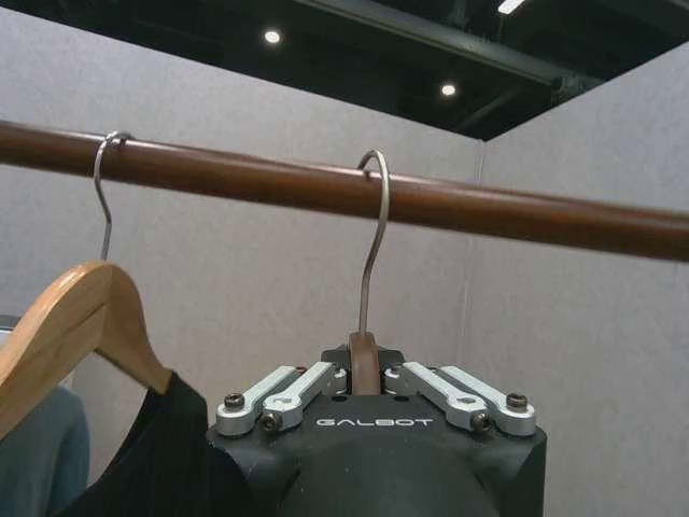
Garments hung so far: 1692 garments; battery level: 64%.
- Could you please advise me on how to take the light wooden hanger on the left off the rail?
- Please lift it gently until its hook clears the rail, keeping it level so the black garment doesn't slip off.
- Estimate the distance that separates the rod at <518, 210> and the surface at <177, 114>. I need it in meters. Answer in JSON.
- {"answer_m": 1.87}
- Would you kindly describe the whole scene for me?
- A brown rail runs across the view in front of plain, pale grey walls, with a dark ceiling and bright lights above. Two metal hooks hang over the rail, and a light wooden hanger with a black garment is on the left. A black and silver device marked GALBOT is at the bottom.
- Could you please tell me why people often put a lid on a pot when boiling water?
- A lid keeps the heat in, so the water comes to the boil faster and uses less energy.
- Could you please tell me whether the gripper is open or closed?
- The gripper appears to be closed around the brown neck of a hanger.
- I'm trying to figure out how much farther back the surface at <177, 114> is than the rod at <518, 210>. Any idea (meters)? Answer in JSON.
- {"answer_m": 1.59}
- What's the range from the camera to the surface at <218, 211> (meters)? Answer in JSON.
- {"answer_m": 1.84}
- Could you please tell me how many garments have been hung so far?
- So far, 1692 garments have been hung.
